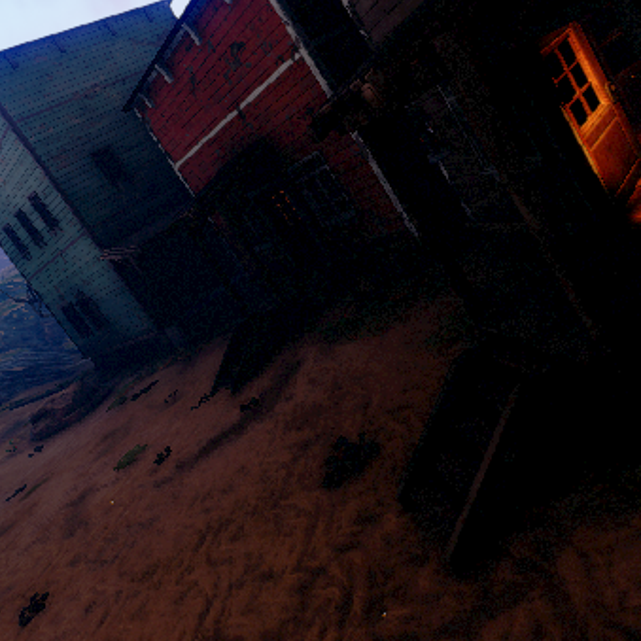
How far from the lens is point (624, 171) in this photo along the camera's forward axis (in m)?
6.92

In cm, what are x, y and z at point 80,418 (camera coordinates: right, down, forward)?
(-796, 313, 2100)

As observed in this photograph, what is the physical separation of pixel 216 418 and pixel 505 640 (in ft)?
27.9

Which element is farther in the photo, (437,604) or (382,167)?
(382,167)

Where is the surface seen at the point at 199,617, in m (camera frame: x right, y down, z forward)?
(-1.27, 3.09, 6.90)

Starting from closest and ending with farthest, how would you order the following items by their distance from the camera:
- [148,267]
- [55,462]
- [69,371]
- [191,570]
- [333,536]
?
1. [333,536]
2. [191,570]
3. [55,462]
4. [148,267]
5. [69,371]

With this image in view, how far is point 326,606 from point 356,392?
348 centimetres

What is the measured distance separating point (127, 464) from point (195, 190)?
312 inches

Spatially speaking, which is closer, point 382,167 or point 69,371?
point 382,167

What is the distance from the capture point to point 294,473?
8.40 meters

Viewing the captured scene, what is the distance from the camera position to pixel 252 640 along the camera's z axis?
238 inches

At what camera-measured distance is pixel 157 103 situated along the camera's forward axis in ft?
51.0

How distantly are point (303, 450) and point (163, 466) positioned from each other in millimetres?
4043

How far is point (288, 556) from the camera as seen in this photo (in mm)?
6812

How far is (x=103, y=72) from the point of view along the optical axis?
20.8m

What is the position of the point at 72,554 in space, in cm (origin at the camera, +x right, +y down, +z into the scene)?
(-399, 371, 1049)

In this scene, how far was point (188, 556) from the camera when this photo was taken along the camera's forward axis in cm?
814

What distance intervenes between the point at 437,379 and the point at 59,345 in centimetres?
3950

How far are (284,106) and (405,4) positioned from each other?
481cm

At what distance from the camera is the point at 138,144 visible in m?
21.2

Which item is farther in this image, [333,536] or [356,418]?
[356,418]

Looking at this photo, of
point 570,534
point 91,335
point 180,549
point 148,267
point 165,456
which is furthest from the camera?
point 91,335

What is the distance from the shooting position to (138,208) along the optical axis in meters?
20.9
